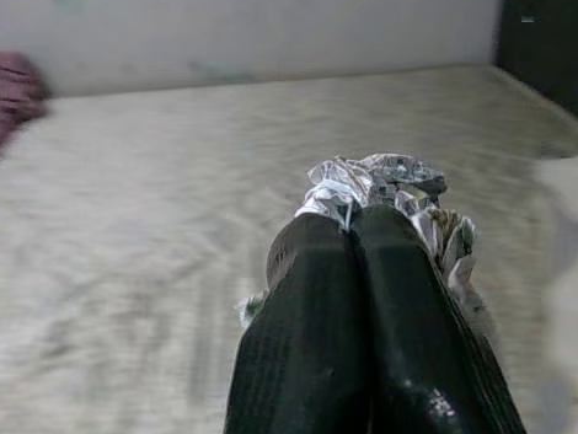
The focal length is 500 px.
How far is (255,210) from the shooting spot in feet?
2.691

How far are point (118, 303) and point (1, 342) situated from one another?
137 millimetres

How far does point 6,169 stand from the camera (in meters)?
0.995

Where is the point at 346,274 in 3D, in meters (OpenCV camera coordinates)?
(0.008, 0.008, 0.071)

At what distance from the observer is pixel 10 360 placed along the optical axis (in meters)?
0.592

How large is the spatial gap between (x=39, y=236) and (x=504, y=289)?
2.265 ft

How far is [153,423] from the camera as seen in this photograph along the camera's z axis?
0.511 metres

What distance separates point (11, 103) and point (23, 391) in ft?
2.721

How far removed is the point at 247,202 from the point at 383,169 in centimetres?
72.9

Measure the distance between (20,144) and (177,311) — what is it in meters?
0.683

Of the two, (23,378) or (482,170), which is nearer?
(23,378)

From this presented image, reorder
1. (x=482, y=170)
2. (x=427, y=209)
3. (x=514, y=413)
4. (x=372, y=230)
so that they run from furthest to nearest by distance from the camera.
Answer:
(x=482, y=170)
(x=427, y=209)
(x=372, y=230)
(x=514, y=413)

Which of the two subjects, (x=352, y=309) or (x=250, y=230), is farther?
(x=250, y=230)

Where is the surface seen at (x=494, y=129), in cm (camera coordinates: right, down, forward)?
(42.8, -18.1, 101.2)

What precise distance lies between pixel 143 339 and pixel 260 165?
43.3 centimetres

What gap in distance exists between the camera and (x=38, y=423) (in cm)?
52.2

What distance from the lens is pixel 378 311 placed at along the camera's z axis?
66 mm

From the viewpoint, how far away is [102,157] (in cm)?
100.5

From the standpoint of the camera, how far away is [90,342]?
0.606 m

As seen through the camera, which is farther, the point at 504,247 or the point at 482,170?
the point at 482,170

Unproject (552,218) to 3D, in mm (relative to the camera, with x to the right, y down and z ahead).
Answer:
(335, 2, 622)

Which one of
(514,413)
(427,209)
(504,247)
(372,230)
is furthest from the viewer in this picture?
(504,247)

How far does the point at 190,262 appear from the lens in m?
0.719
